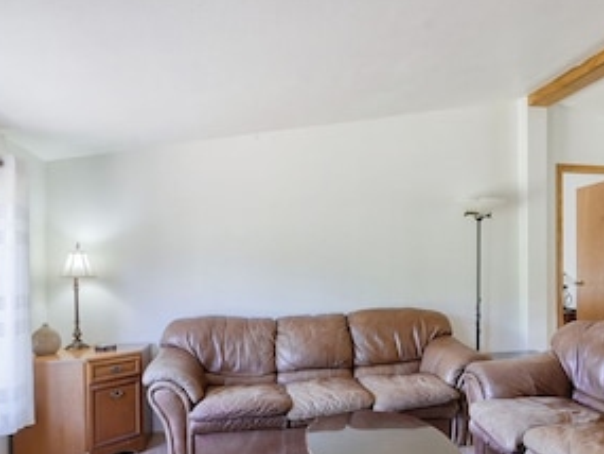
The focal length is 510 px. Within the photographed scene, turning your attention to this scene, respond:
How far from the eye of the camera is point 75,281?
157 inches

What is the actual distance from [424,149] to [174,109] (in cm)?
212

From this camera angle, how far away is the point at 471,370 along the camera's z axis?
10.0 feet

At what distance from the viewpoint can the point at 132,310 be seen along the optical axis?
13.2ft

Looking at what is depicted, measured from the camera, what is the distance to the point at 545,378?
2882mm

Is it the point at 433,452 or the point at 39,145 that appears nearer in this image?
the point at 433,452

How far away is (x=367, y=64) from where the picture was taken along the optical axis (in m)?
3.01

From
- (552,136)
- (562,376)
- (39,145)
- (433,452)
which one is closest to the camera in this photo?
(433,452)

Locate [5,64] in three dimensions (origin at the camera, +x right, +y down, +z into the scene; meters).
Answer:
(-1.23, -0.67, 2.34)

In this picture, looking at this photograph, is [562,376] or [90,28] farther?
[562,376]

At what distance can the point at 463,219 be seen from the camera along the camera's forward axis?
14.0 feet

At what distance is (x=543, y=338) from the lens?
410 cm

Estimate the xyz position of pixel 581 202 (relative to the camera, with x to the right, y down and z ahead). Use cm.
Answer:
(289, -23, 500)

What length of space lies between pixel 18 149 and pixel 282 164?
184cm

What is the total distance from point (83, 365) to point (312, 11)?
2.47m

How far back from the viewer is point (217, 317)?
3897 millimetres

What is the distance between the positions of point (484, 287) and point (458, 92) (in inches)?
64.2

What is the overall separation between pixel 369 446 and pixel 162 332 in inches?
89.8

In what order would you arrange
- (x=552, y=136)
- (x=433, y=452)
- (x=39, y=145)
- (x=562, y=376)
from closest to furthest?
(x=433, y=452) < (x=562, y=376) < (x=39, y=145) < (x=552, y=136)

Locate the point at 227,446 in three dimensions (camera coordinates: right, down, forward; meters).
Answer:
(-0.45, 1.39, 3.11)

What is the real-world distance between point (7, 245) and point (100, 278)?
1.04 metres

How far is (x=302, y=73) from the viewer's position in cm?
298

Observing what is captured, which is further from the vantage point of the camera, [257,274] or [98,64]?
[257,274]
